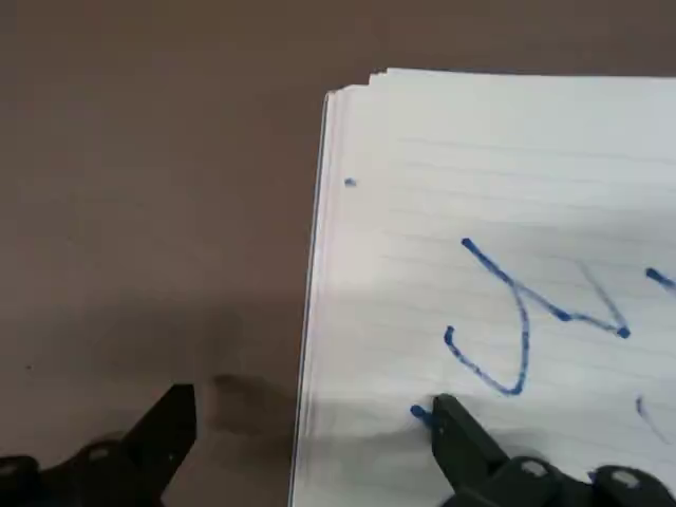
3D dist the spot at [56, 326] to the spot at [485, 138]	18.4 cm.
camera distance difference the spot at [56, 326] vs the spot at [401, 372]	2.8 cm.
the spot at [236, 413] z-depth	15.8 cm.
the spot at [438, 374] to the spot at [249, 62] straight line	13.3 cm.
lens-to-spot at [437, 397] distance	13.5 cm.
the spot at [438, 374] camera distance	14.0 cm.
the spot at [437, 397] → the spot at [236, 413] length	7.7 cm.
